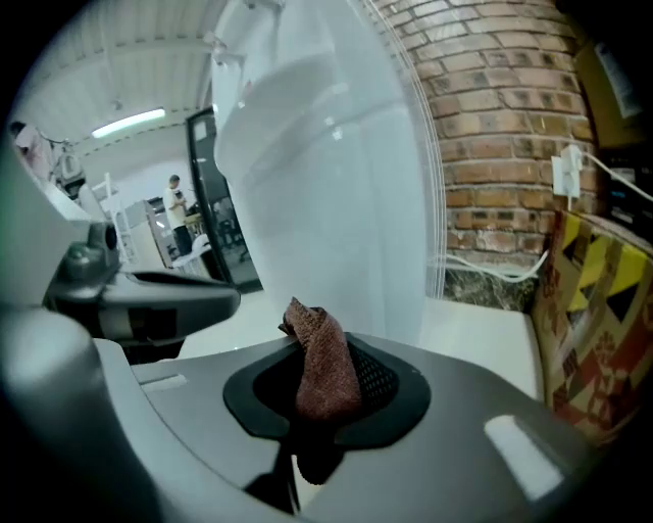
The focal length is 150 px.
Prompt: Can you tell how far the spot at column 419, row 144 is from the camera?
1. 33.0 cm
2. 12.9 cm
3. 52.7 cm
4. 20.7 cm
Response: 1

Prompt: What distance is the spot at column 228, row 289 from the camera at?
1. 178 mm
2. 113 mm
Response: 2

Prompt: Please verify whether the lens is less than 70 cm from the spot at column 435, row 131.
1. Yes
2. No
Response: 1

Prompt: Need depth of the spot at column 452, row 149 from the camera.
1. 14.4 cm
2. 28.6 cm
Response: 2

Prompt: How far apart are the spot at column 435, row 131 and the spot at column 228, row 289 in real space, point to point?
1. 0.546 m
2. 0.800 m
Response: 1

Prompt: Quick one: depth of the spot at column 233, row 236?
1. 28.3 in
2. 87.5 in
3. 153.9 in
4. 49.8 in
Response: 1

